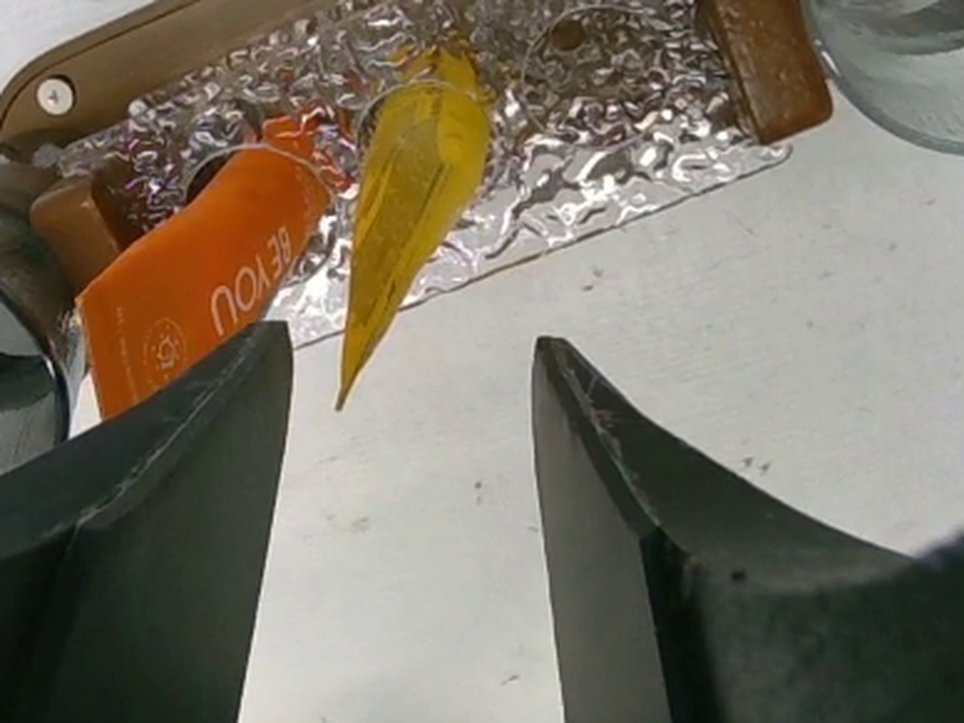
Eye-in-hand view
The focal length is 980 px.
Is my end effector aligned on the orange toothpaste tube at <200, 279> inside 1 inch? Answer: No
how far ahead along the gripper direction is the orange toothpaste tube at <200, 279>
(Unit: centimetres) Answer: 3.4 centimetres
